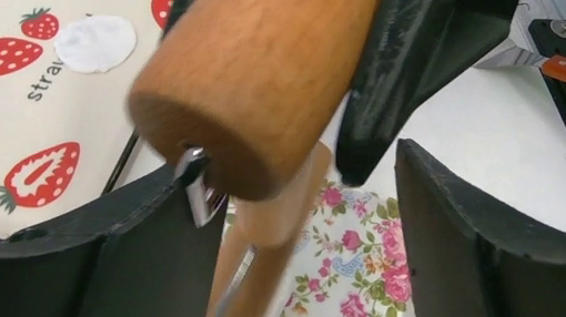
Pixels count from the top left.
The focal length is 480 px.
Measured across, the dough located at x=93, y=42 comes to 7.2 cm.
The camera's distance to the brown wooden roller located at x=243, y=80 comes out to 6.6 cm.
